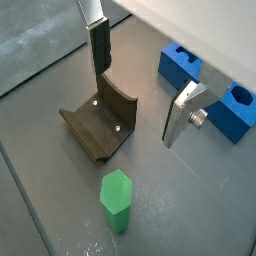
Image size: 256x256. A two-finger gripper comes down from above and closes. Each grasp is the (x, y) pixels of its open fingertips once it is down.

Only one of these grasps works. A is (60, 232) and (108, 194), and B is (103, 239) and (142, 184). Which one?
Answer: B

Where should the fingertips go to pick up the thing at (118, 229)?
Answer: [[94, 205], [139, 197]]

